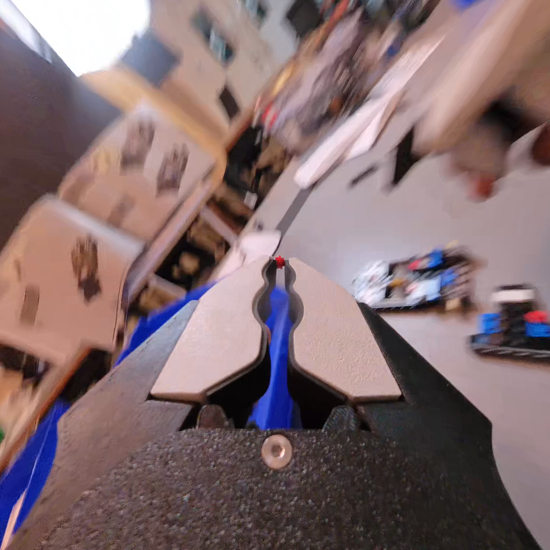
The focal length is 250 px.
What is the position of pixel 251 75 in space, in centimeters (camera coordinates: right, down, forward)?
(-41.1, -363.1, 467.6)

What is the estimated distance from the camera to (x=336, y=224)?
36.3cm

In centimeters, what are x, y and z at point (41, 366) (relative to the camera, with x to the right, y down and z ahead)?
(-168.0, 66.5, 185.4)

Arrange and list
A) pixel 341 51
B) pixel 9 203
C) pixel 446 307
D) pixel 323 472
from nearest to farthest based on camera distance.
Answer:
pixel 323 472
pixel 446 307
pixel 9 203
pixel 341 51

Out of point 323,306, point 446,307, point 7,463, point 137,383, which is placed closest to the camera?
point 137,383

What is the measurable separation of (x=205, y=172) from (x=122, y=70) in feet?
0.603

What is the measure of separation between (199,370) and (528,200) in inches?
10.62

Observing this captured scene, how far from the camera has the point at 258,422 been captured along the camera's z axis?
19.9 cm

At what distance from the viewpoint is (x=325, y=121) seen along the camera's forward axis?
585mm

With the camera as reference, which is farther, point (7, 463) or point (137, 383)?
point (7, 463)

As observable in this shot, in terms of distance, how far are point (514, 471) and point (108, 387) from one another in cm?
19.4

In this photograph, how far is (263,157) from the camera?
304.2 cm

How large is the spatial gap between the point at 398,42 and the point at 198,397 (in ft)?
2.937

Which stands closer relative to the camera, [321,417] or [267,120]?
[321,417]

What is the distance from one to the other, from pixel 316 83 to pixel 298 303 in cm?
60.5

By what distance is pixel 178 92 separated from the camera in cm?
423.1

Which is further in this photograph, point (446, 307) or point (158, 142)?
point (158, 142)

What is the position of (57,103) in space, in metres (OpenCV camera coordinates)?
(-0.291, -0.230, 0.351)

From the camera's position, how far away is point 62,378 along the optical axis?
1376 mm

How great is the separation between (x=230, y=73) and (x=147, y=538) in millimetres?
5780

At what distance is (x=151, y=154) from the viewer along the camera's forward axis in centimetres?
36.6

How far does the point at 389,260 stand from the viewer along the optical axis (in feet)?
0.852

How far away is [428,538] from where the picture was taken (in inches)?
1.49
